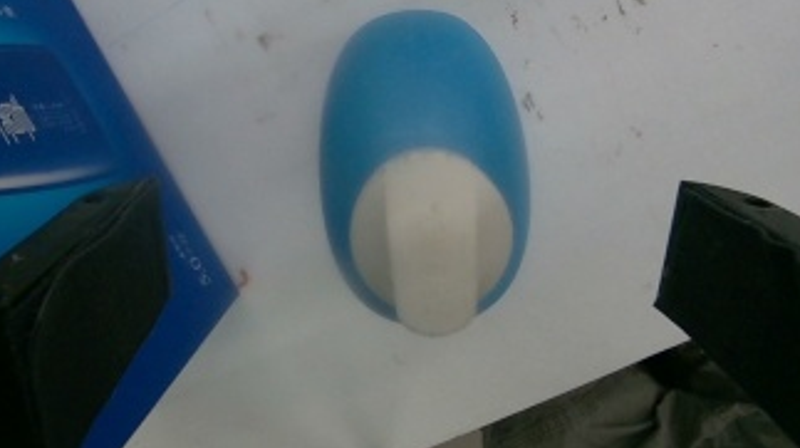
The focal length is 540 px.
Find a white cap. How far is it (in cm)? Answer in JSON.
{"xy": [432, 228], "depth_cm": 10.0}
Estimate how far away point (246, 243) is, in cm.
31.1
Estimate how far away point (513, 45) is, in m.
0.281
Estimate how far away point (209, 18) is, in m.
0.290
